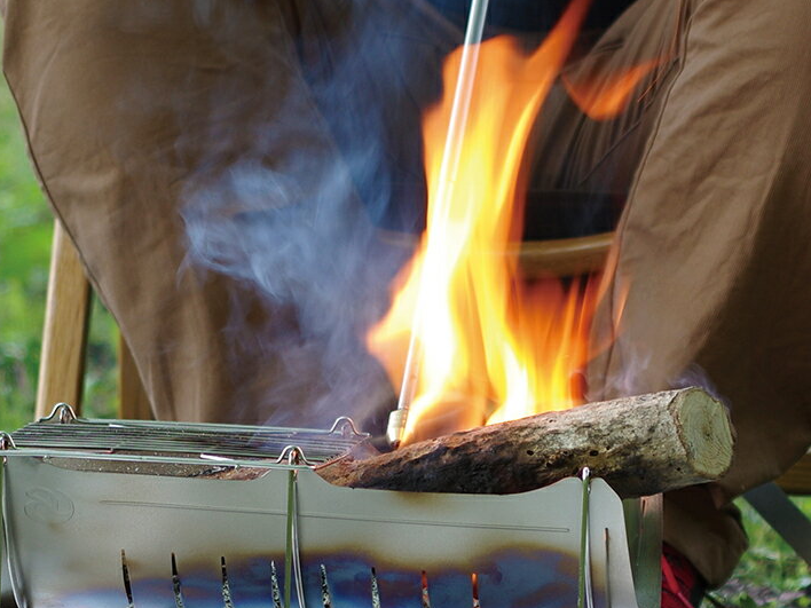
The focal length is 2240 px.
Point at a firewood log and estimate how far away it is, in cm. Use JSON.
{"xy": [564, 451], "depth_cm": 121.0}
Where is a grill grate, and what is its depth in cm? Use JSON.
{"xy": [176, 439], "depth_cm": 130.7}
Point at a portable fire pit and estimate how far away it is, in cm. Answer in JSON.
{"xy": [297, 547], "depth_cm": 122.1}
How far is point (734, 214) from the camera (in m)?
1.41
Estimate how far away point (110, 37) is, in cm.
151.7
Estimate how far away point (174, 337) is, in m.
1.53
